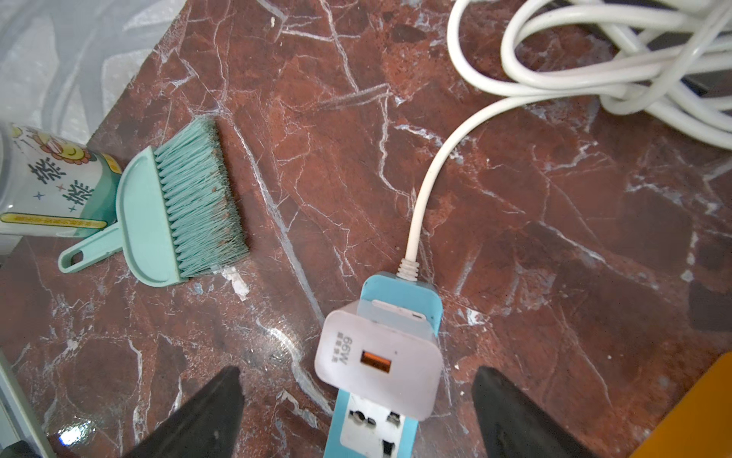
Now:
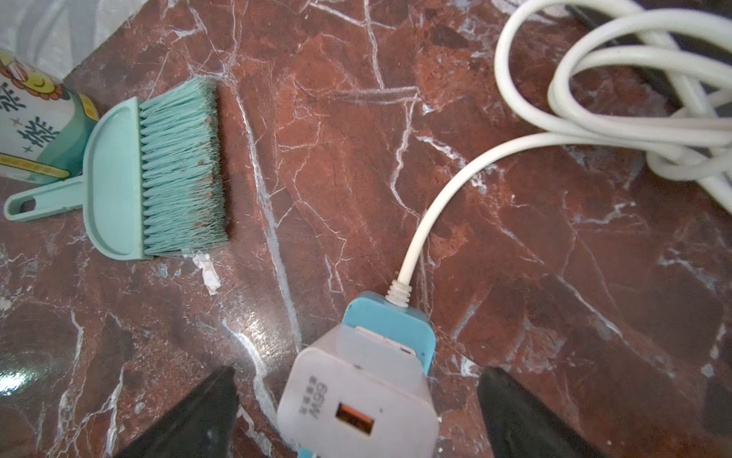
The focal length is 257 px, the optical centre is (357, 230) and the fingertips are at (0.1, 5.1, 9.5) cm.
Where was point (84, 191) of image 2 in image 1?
[121, 235]
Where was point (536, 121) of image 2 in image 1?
[494, 90]
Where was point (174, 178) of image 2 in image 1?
[194, 207]
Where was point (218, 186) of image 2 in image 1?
[232, 207]
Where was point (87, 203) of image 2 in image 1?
[125, 245]
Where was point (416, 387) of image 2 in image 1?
[425, 336]
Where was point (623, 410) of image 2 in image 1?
[616, 326]
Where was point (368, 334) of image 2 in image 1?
[383, 305]
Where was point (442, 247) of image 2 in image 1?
[433, 218]
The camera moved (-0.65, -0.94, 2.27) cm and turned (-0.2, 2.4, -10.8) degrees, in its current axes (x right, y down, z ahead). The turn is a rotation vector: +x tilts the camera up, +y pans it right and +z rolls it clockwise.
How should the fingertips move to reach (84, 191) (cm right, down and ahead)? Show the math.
Same point in image 1: (121, 235)
Lens distortion: small
Without the rotation = (121, 235) rotated by (0.2, -2.4, 10.8) degrees = (104, 187)
Disparity in x = 104 - 84 = 20 px
Pixels from centre = 104 - 357 = -253 px
Depth = (focal length * move right - pixels from centre * move ahead) / disparity = (257 * (-0.65) - (-253) * 2.27) / 20 = (-167.05 - (-574.31)) / 20 = 407.26 / 20 = 20.4 cm
Right of the camera: about -21.8 cm
Down from the camera: about -2.9 cm
From the fingertips = (right, down, depth) - fingertips = (-21.8, -2.9, 20.4) - (0.1, 5.1, 9.5) = (-21.9, -8.0, 10.9) cm
Is that point where the fingertips would close? no
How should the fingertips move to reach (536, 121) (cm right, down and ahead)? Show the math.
Same point in image 1: (494, 90)
Lens distortion: small
Without the rotation = (494, 90) rotated by (0.2, -2.4, 10.8) degrees = (504, 119)
Disparity in x = 504 - 536 = -32 px
Pixels from centre = 504 - 357 = 147 px
Depth = (focal length * move right - pixels from centre * move ahead) / disparity = (257 * (-0.65) - 147 * 2.27) / (-32) = (-167.05 - 333.69) / (-32) = -500.74 / (-32) = 15.6 cm
Right of the camera: about 10.8 cm
Down from the camera: about -6.2 cm
From the fingertips = (right, down, depth) - fingertips = (10.8, -6.2, 15.6) - (0.1, 5.1, 9.5) = (10.7, -11.3, 6.1) cm
Is that point where the fingertips would close? no
